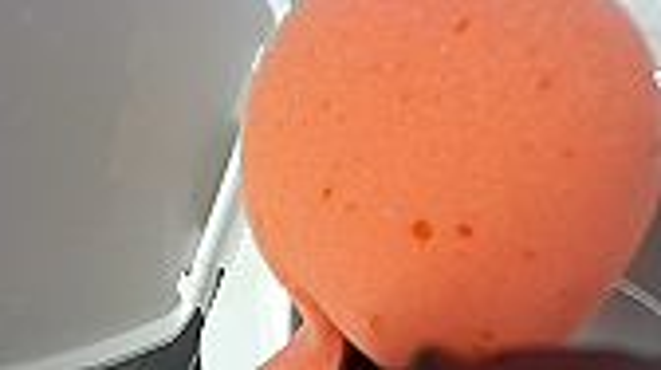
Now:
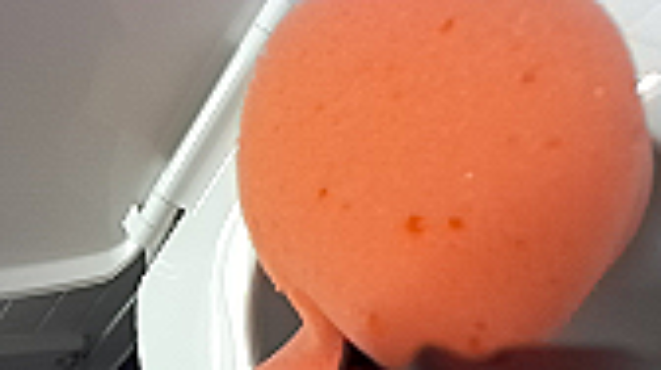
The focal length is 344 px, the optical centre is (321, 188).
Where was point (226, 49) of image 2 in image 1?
[232, 127]
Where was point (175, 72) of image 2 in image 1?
[194, 155]
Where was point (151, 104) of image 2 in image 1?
[180, 185]
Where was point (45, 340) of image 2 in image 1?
out of view
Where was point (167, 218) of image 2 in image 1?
[211, 280]
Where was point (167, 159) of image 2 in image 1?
[202, 227]
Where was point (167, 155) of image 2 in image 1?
[201, 224]
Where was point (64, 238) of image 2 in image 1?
[131, 311]
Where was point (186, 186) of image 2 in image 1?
[222, 249]
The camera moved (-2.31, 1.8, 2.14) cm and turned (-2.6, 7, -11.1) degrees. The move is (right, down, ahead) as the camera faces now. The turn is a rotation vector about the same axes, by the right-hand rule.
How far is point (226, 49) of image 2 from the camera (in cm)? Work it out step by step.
Match in image 1: (232, 127)
Lens distortion: small
Without the rotation = (232, 127) rotated by (2.6, -7, 11.1) degrees = (200, 87)
Shift in y = 87 - 49 = 38 px
Pixels from centre = 87 - 188 = -101 px
Depth = (focal length × move down - pixels from centre × move ahead) / shift = (344 × 1.8 - (-101) × 2.14) / 38 = (619.2 - (-216.14)) / 38 = 835.34 / 38 = 22.0 cm
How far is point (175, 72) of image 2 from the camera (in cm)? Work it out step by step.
Match in image 1: (194, 155)
Lens distortion: small
Without the rotation = (194, 155) rotated by (2.6, -7, 11.1) degrees = (154, 107)
Shift in y = 107 - 72 = 35 px
Pixels from centre = 107 - 188 = -81 px
Depth = (focal length × move down - pixels from centre × move ahead) / shift = (344 × 1.8 - (-81) × 2.14) / 35 = (619.2 - (-173.34)) / 35 = 792.54 / 35 = 22.6 cm
